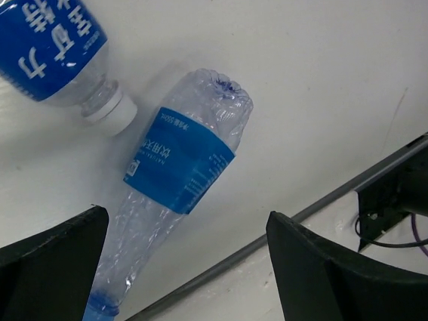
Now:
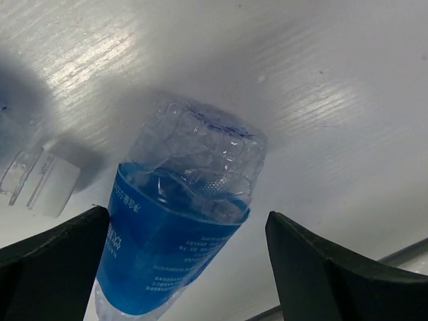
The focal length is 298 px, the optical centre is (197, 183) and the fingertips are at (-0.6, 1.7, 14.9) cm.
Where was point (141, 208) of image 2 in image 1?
[190, 127]
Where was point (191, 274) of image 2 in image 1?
[206, 187]
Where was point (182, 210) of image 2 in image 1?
[216, 133]
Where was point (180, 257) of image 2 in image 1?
[207, 166]
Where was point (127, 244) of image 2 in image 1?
[175, 154]
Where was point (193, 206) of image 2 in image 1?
[218, 133]
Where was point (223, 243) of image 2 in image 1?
[225, 167]
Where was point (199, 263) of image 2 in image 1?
[212, 179]
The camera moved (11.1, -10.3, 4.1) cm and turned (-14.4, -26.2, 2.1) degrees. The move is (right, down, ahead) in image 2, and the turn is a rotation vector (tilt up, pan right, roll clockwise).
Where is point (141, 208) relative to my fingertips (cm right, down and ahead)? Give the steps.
Same point in image 1: (190, 127)
Lens distortion: small
With the camera's turn undone = (190, 127) rotated by (14.4, 26.2, -2.1) degrees = (338, 29)
Disparity in x = 338 - 141 = 197 px
Pixels from centre = 338 - 197 = 141 px
Depth = (focal length * move right - pixels from centre * move ahead) / disparity = (298 * 11.1 - 141 * 4.1) / 197 = (3307.8 - 578.1) / 197 = 2729.7 / 197 = 13.9 cm
Right of the camera = (x - centre x) * depth / focal length = (141 - 197) * 13.9 / 298 = -2.6 cm
Down from the camera = (y - centre y) * depth / focal length = (208 - 183) * 13.9 / 298 = 1.2 cm
Offset = (right, down, depth) - fingertips = (-2.6, 1.2, 13.9) - (-0.6, 1.7, 14.9) = (-2.0, -0.5, -1.0) cm
Between the fingers? maybe
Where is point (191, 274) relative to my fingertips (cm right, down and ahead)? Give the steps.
Same point in image 1: (206, 187)
Lens distortion: small
With the camera's turn undone = (206, 187) rotated by (14.4, 26.2, -2.1) degrees = (357, 101)
Disparity in y = 101 - 274 = -173 px
Pixels from centre = 101 - 183 = -82 px
Depth = (focal length * move down - pixels from centre * move ahead) / disparity = (298 * (-10.3) - (-82) * 4.1) / (-173) = (-3069.4 - (-336.2)) / (-173) = -2733.2 / (-173) = 15.8 cm
Right of the camera = (x - centre x) * depth / focal length = (191 - 197) * 15.8 / 298 = -0.3 cm
Down from the camera = (y - centre y) * depth / focal length = (274 - 183) * 15.8 / 298 = 4.8 cm
Offset = (right, down, depth) - fingertips = (-0.3, 4.8, 15.8) - (-0.6, 1.7, 14.9) = (0.3, 3.1, 0.9) cm
Between the fingers? no
